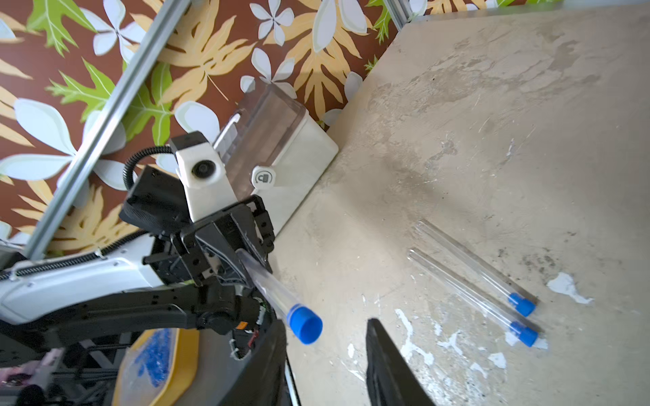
> How far is the bright-blue stopper seen at (x=526, y=334) from the fingertips, broken down into sideways, up-down and forward-back? Answer in a sentence.
For the jaws to reach the bright-blue stopper seen at (x=526, y=334), they need to travel 202 millimeters to the right, 124 millimeters down and 87 millimeters forward.
> Along the approach direction, how far is the blue stopper seen at (x=305, y=323) past the fingertips? Answer in a sentence.
The approach depth from the fingertips to the blue stopper seen at (x=305, y=323) is about 22 millimeters.
> Determine whether the gripper is lined up with the blue stopper seen at (x=305, y=323) to a tolerance of 10 millimeters. Answer yes or no.
No.
> Would moving the gripper 50 millimeters in its pointing direction leave it still before the tube seen at (x=508, y=320)? Answer yes or no.
Yes.
> How far across, left or right, is the tube seen at (x=508, y=320) from the jaws? Answer in a sentence.
Taken left-right from the claw, the tube seen at (x=508, y=320) is located 201 millimeters to the right.
